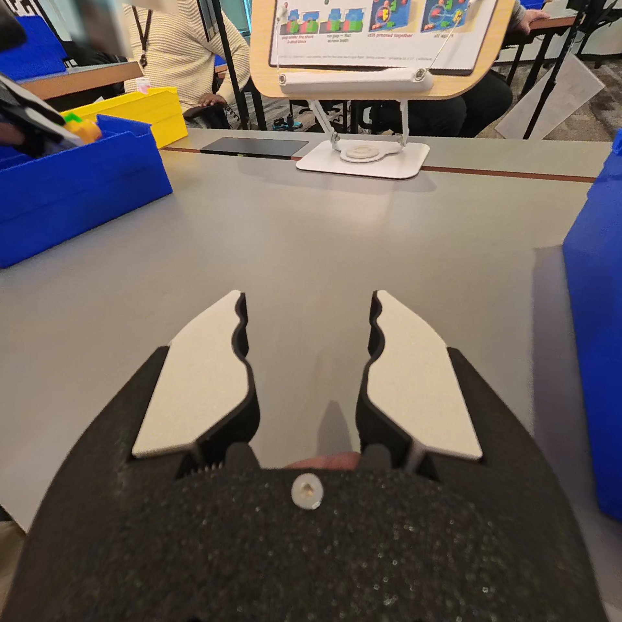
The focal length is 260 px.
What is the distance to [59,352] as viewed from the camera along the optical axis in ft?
0.815

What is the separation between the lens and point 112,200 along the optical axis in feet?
1.348

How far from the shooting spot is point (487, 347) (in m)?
0.211

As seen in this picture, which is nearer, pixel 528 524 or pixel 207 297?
pixel 528 524

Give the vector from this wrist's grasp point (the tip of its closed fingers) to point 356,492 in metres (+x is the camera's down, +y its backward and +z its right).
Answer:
(0.044, 0.095, 0.009)

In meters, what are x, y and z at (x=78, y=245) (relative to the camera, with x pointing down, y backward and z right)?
(-0.096, -0.382, -0.341)

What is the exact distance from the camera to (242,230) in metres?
0.368

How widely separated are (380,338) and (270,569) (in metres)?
0.070

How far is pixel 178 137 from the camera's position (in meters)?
0.708

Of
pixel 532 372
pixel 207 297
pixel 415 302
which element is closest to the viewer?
pixel 532 372

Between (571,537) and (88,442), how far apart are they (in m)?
0.100

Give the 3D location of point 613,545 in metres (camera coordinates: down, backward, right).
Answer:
(0.117, -0.131, 0.151)

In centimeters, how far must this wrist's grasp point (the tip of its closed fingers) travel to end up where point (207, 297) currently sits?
17.8

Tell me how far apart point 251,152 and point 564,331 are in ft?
2.062

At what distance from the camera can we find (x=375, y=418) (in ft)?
0.226

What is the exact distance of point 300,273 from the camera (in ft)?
0.964

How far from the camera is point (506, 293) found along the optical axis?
0.246 metres

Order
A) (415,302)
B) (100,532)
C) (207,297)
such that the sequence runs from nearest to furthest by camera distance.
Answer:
1. (100,532)
2. (415,302)
3. (207,297)

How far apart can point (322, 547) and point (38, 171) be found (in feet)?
1.646

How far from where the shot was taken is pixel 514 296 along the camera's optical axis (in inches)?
9.54

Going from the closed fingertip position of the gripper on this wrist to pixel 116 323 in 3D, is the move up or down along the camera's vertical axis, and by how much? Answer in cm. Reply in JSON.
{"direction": "down", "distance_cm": 2.2}

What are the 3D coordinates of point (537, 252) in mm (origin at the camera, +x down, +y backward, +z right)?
(-62, -280, 243)

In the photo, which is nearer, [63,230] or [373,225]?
[373,225]

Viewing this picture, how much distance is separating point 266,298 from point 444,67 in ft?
1.153

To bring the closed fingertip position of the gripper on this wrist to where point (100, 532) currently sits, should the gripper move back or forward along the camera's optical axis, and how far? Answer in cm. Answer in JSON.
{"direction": "back", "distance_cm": 9.7}

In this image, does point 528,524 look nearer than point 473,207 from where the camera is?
Yes

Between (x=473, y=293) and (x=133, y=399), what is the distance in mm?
274
